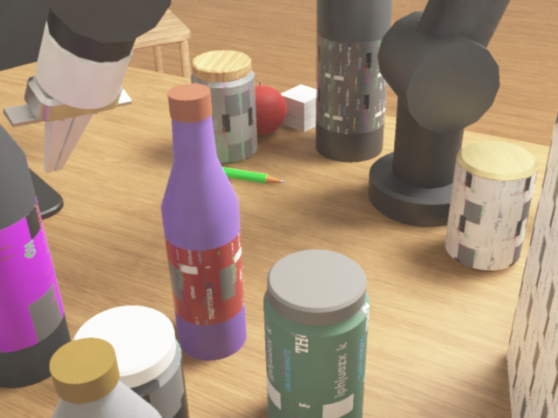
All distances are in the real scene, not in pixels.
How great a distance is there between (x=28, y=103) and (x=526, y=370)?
0.463 metres

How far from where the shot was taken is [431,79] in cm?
66.2

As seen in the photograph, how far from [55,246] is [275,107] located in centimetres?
33.8

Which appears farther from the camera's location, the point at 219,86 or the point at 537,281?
the point at 219,86

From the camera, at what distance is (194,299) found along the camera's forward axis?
0.551m

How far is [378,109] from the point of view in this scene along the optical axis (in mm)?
849

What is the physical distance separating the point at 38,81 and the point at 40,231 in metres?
0.147

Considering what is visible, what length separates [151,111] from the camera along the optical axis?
1.019 meters

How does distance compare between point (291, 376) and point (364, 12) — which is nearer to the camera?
point (291, 376)

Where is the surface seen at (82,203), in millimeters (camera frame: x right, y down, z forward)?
(-228, -7, 805)

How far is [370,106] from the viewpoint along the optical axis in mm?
838

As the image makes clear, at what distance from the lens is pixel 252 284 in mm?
672

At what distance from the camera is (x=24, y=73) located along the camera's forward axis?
3.794 feet

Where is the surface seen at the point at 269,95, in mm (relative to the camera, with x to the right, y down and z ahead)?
(-12, -149, 910)

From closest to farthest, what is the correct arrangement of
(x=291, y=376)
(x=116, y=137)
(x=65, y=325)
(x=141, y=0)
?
(x=291, y=376) → (x=141, y=0) → (x=65, y=325) → (x=116, y=137)

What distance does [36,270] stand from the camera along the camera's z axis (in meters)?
0.528

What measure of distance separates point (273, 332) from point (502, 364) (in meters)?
0.229

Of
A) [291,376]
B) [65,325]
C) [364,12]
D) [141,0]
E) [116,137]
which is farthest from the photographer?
[116,137]

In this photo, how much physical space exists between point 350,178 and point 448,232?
178 mm

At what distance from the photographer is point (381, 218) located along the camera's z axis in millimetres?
765

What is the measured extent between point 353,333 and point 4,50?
0.524 meters

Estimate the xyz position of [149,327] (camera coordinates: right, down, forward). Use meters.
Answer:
(-0.083, 0.076, 0.446)
